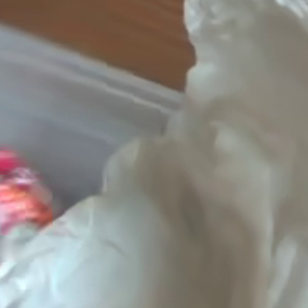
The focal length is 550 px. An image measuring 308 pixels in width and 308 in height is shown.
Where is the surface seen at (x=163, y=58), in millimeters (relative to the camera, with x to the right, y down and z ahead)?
(8, -65, 385)

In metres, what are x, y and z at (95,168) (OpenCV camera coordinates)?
(-0.035, 0.009, 0.367)

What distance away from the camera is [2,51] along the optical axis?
400 millimetres

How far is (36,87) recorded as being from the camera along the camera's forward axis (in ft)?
1.275

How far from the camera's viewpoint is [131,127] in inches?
14.53

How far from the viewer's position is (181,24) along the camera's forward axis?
0.389 meters

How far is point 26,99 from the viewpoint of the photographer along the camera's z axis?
0.387 m

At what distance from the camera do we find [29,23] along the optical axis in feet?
1.333

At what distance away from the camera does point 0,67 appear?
1.296 ft

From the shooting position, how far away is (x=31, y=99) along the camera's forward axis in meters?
0.386

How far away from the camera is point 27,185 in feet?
1.125
